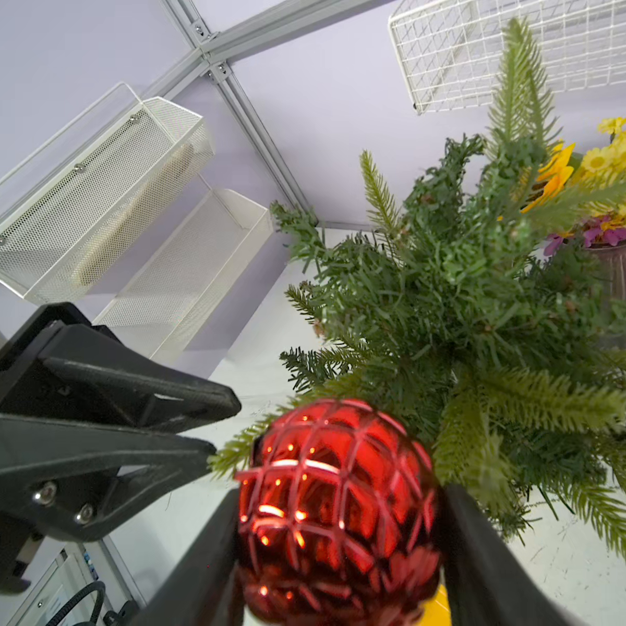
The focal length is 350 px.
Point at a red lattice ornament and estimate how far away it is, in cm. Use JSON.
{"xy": [336, 551], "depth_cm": 6.5}
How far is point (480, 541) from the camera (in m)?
0.064
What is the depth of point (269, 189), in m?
0.822
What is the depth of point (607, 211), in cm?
18.0
